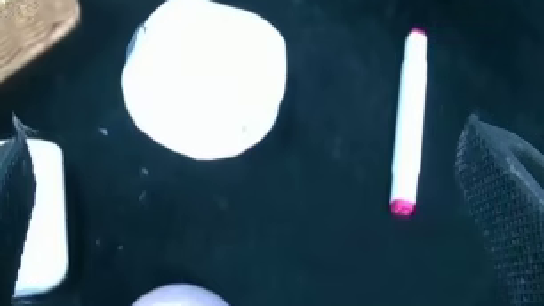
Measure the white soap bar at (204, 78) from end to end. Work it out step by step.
True size ≈ 10.0 cm
Edge pixels: (129, 44), (277, 111)
Size in pixels = sqrt((277 - 129)^2 + (111 - 44)^2) = 162 px
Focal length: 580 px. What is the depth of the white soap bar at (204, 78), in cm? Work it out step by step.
Distance = focal length * true size / size in pixels = 580 * 10.0 / 162 = 35.8 cm
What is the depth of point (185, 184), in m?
0.350
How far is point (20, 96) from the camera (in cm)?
36.0
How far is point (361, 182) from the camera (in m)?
0.371
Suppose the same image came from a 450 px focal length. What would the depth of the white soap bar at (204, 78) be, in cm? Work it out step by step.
Distance = focal length * true size / size in pixels = 450 * 10.0 / 162 = 27.8 cm
